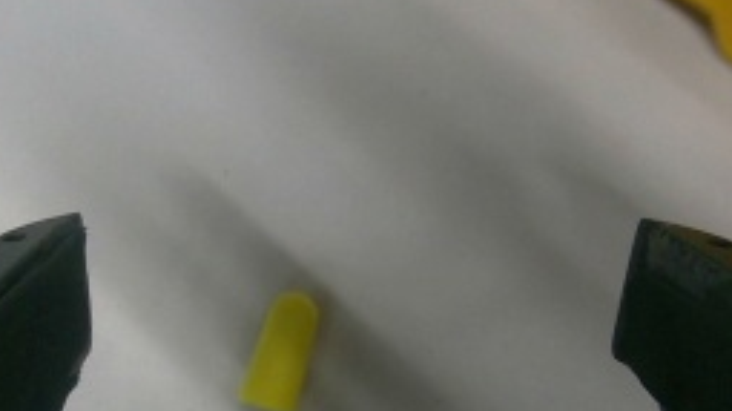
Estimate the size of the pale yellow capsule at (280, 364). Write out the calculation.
Physical size ≈ 2.4 cm
Edge pixels: (265, 409), (304, 295)
Apparent size = sqrt((304 - 265)^2 + (409 - 295)^2) = 120 px
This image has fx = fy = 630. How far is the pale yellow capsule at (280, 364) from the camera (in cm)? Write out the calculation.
Distance from the camera = focal length * physical size / apparent size = 630 * 2.4 / 120 = 12.6 cm
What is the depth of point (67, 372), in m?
0.087
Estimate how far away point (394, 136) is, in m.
0.145
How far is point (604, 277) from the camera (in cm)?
13.8
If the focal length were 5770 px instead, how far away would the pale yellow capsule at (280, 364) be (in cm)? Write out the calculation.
Distance from the camera = focal length * physical size / apparent size = 5770 * 2.4 / 120 = 115.4 cm
